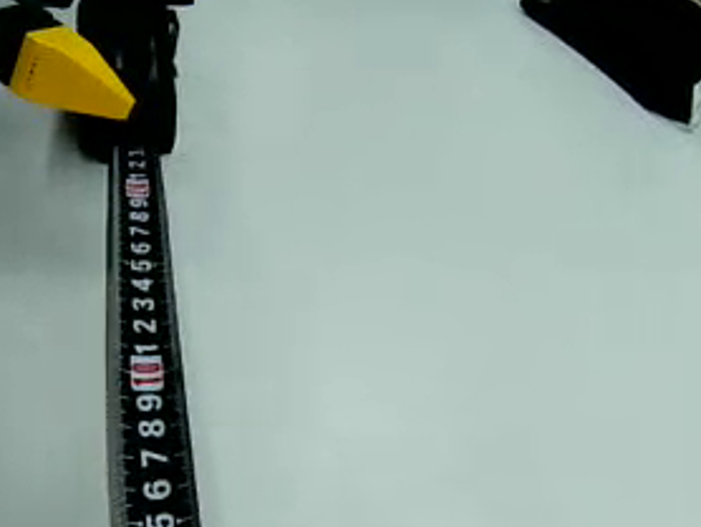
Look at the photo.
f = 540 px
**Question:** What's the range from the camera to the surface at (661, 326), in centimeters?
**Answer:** Approximately 23.8 cm.

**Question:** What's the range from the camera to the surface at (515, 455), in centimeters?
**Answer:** Approximately 17.5 cm.

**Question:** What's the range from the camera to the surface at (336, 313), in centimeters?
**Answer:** Approximately 20.2 cm.

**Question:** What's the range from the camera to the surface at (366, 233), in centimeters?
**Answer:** Approximately 23.5 cm.

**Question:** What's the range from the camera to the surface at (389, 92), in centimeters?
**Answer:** Approximately 32.8 cm.

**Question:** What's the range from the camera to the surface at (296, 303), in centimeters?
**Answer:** Approximately 20.2 cm.

